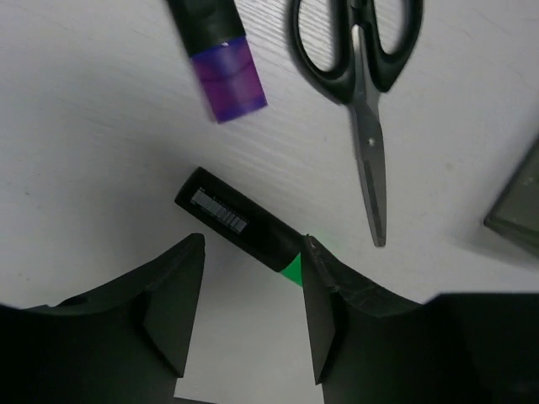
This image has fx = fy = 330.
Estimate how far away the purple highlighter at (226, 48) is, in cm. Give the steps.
True size ≈ 2.5 cm
Edges: (193, 62), (246, 41)
Size in pixels = sqrt((246 - 193)^2 + (62 - 41)^2) = 57 px
Distance = focal length * true size / size in pixels = 330 * 2.5 / 57 = 14.5 cm
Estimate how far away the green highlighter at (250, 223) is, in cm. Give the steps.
True size ≈ 2.6 cm
Edges: (235, 245), (261, 207)
Size in pixels = sqrt((261 - 235)^2 + (245 - 207)^2) = 46 px
Distance = focal length * true size / size in pixels = 330 * 2.6 / 46 = 18.7 cm
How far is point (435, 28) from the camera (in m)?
0.165
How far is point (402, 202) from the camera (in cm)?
20.3
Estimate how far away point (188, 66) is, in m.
0.156
